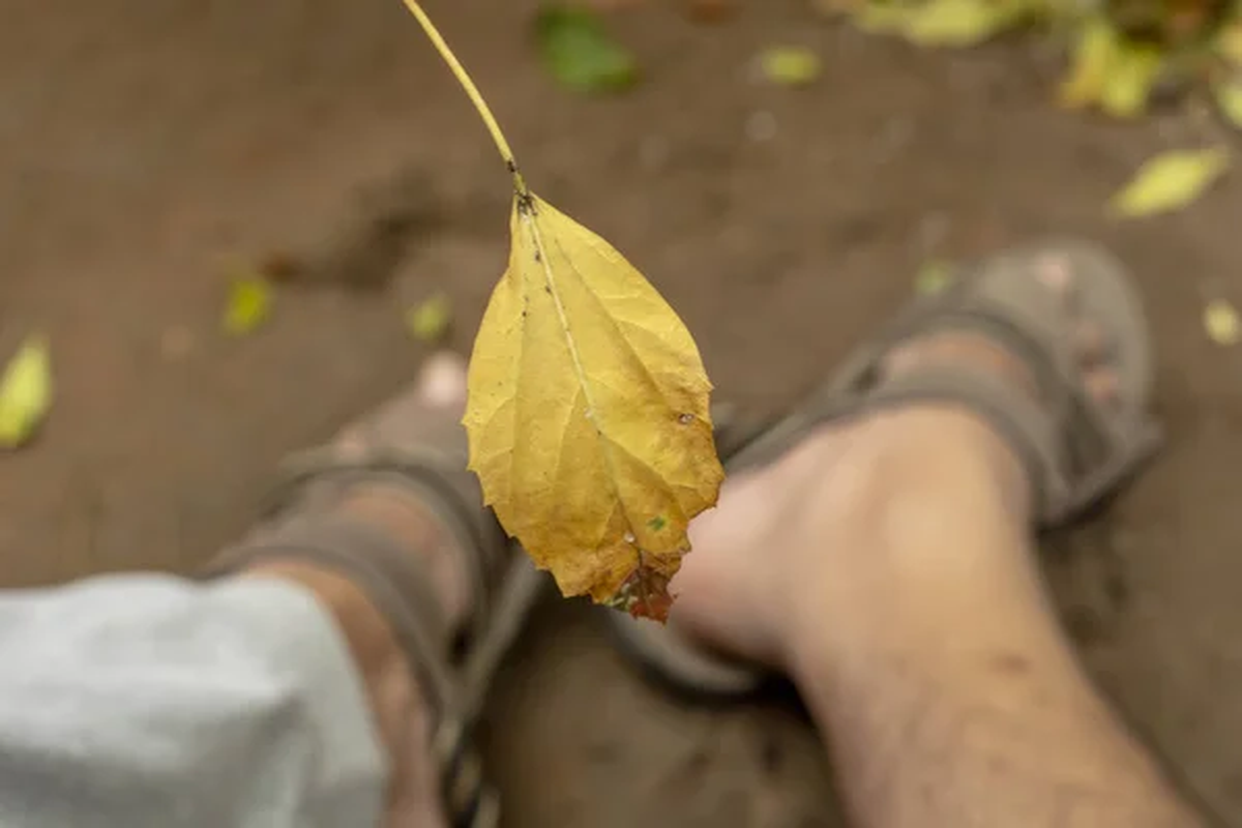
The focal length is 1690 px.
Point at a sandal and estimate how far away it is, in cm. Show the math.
Position in the image: (1027, 423)
Edges: (622, 651), (1135, 294)
Apparent size = √((1135 − 622)² + (651 − 294)²) = 625 px
Actual size ≈ 25.6 cm
Depth = focal length × actual size / apparent size = 1690 × 25.6 / 625 = 69.2 cm
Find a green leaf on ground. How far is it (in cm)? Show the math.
Position in the image: (1170, 181)
Edges: (1112, 210), (1228, 154)
Apparent size = √((1228 − 1112)² + (210 − 154)²) = 129 px
Actual size ≈ 5.9 cm
Depth = focal length × actual size / apparent size = 1690 × 5.9 / 129 = 77.3 cm
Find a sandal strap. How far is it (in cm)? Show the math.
Position in the image: (373, 580)
Edges: (282, 526), (452, 684)
Apparent size = √((452 − 282)² + (684 − 526)²) = 232 px
Actual size ≈ 8.4 cm
Depth = focal length × actual size / apparent size = 1690 × 8.4 / 232 = 61.2 cm
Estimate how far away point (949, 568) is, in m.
0.56
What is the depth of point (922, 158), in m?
0.78
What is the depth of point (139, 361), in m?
0.77
